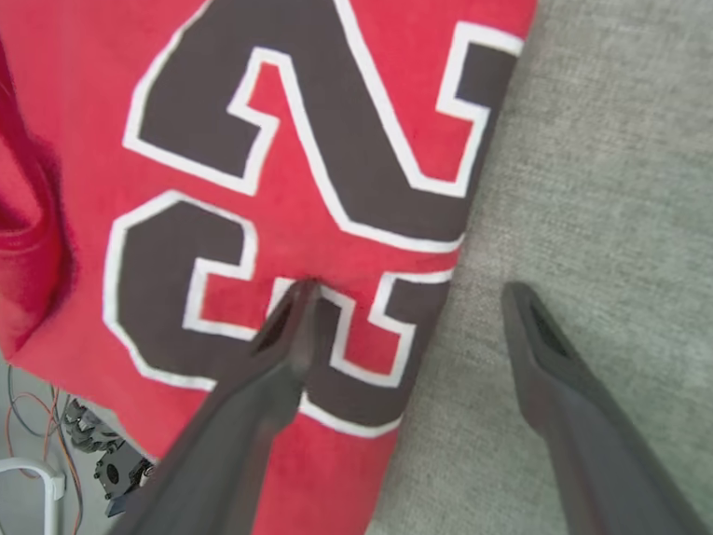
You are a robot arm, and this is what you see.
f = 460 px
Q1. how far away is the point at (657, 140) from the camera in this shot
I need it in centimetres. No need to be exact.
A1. 8 centimetres.

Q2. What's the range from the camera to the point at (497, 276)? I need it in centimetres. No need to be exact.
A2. 10 centimetres.

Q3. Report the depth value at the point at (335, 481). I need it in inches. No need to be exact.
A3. 4 inches.

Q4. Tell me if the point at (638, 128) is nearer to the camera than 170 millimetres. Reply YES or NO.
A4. YES.

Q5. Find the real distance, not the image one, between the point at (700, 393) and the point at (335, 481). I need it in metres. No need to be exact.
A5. 0.08 metres.

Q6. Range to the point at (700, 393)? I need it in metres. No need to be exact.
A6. 0.08 metres.

